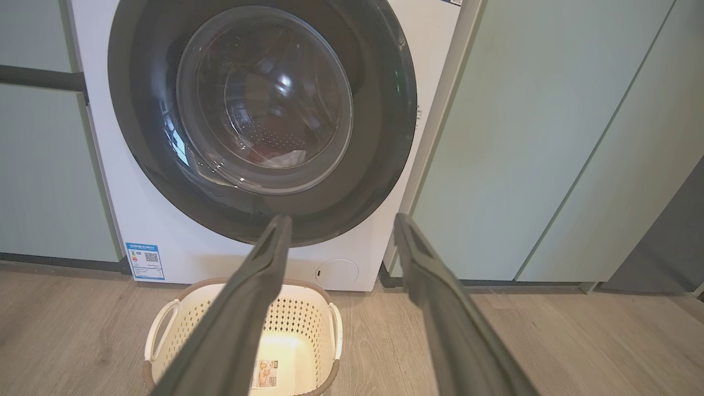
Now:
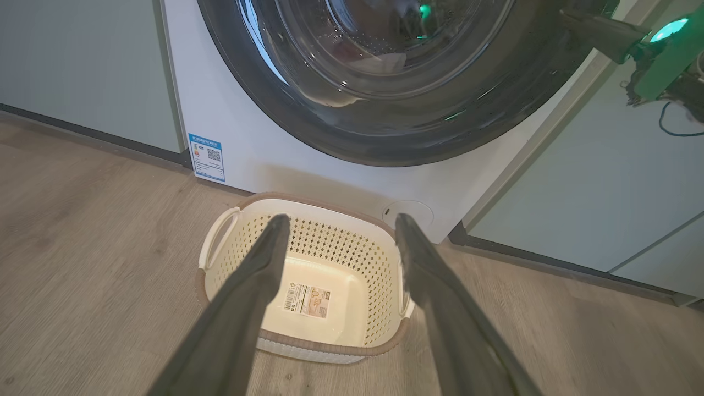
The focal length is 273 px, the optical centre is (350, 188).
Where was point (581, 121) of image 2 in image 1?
[433, 174]
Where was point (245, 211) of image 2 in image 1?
[184, 302]
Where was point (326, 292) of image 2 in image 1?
[274, 362]
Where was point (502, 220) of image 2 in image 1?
hidden
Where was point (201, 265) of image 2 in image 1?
[147, 357]
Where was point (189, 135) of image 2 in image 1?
[126, 244]
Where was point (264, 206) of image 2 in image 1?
[202, 293]
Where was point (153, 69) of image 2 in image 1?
[90, 194]
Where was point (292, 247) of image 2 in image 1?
hidden
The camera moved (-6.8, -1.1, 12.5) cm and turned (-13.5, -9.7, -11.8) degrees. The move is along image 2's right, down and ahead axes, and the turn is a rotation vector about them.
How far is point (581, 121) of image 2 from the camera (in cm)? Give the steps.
Same point in image 1: (433, 174)
Lens distortion: too large to triangulate
Estimated depth: about 41.4 cm
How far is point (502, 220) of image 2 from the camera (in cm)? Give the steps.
Same point in image 1: hidden, so can't triangulate
Estimated depth: about 58.7 cm
